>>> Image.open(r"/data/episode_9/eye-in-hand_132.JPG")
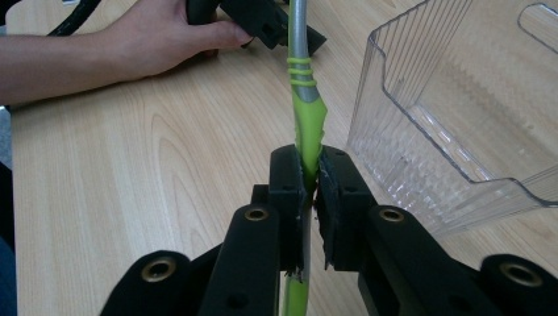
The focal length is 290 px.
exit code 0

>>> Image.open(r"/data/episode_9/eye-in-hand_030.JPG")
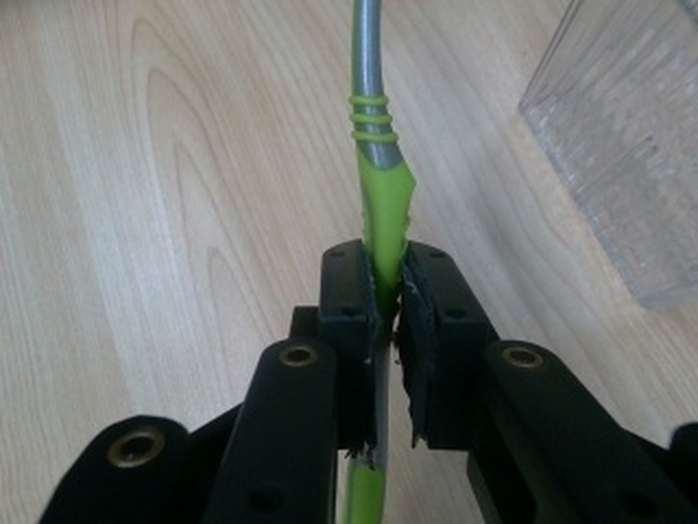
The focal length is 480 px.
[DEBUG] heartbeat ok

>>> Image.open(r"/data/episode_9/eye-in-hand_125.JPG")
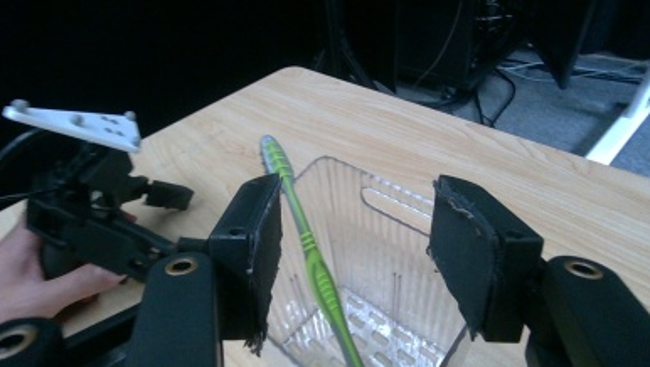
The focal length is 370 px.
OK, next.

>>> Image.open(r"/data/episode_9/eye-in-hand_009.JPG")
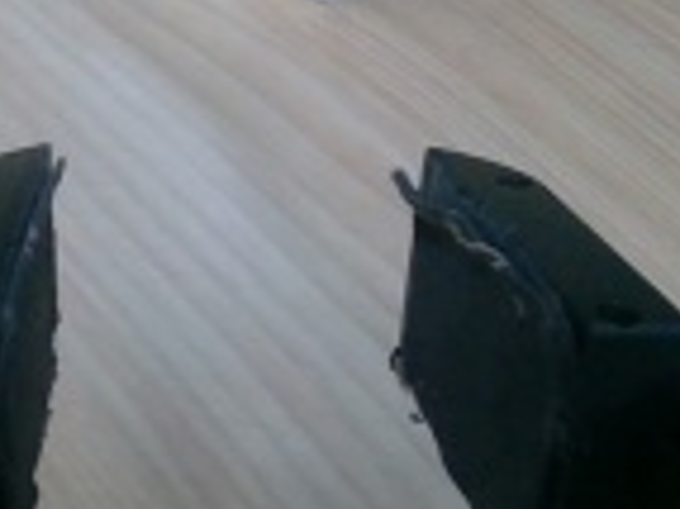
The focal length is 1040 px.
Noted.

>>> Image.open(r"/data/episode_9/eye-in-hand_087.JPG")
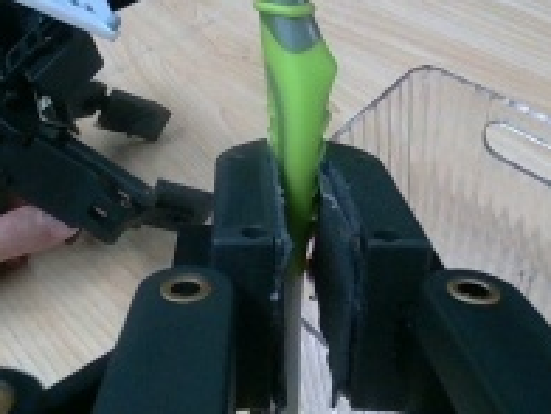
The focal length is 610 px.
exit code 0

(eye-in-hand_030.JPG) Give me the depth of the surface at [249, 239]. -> around 18.8 cm
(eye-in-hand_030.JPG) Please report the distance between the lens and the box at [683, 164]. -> around 13.4 cm
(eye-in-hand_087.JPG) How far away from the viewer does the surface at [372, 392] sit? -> around 8.3 cm
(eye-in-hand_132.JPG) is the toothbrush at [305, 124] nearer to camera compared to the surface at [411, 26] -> yes
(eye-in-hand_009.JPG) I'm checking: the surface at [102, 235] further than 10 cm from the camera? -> yes
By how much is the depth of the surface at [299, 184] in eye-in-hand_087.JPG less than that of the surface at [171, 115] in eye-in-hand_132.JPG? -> 16.3 cm
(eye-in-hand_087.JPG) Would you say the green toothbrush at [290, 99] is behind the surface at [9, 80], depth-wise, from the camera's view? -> no
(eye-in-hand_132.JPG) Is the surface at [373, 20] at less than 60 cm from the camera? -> yes
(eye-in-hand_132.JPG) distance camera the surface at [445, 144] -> around 23.6 cm
